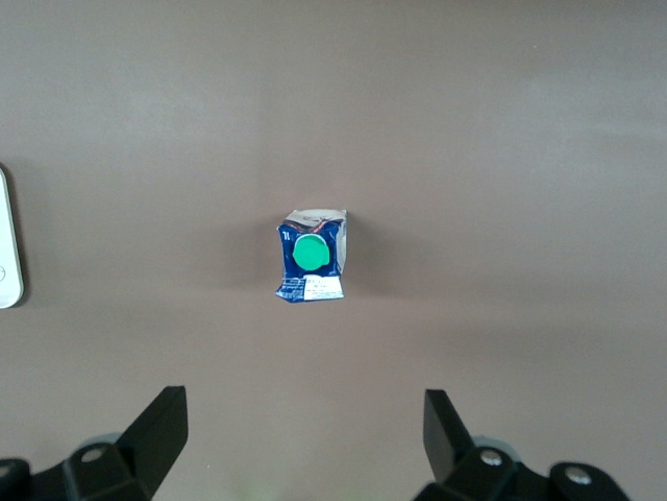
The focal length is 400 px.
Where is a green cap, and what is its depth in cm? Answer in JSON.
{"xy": [311, 255], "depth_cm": 38.4}
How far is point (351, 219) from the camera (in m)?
0.568
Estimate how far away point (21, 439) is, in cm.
65.0
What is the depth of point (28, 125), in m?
0.552
